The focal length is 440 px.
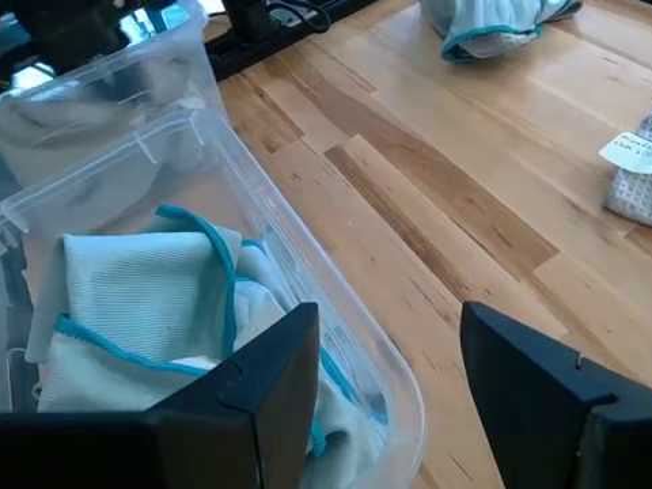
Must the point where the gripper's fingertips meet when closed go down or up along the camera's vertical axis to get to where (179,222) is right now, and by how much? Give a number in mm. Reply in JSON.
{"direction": "up", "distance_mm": 31}

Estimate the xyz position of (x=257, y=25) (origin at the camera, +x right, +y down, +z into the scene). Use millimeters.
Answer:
(-88, -285, 578)

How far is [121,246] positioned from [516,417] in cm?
18.2

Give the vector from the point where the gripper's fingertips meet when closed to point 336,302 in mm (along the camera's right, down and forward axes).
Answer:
(-13, 5, 76)

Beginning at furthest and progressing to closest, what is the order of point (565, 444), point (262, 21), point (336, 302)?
point (262, 21)
point (336, 302)
point (565, 444)

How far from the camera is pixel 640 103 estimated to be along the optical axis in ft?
1.289

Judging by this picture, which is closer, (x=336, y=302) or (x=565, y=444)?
(x=565, y=444)

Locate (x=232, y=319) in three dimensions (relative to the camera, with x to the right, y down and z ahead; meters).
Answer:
(-0.050, 0.041, 0.241)

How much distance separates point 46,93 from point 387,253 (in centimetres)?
28.9

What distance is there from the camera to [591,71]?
0.435 m

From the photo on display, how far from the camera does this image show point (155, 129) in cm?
28.7

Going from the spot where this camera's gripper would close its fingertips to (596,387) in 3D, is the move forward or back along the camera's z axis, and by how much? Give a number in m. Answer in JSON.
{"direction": "back", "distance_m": 0.047}

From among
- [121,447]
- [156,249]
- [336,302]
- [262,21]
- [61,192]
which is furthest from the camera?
[262,21]

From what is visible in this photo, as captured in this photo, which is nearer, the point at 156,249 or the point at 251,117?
the point at 156,249

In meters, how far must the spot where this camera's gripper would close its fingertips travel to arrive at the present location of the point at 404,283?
0.244

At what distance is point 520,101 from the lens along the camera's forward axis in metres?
0.434

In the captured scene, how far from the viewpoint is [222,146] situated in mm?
269

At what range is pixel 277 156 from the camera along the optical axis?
0.475 metres

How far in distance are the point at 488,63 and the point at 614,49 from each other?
13.0 centimetres

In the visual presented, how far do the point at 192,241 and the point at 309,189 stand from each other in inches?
8.55

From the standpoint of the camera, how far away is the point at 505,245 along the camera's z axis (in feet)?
1.129

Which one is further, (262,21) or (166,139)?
(262,21)

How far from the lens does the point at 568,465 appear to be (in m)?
0.060

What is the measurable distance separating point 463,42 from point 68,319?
1.450 ft

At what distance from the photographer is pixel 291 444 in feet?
0.254

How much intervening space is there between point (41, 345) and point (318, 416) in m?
0.136

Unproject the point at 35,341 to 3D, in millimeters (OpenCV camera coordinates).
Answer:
(-139, 47, 219)
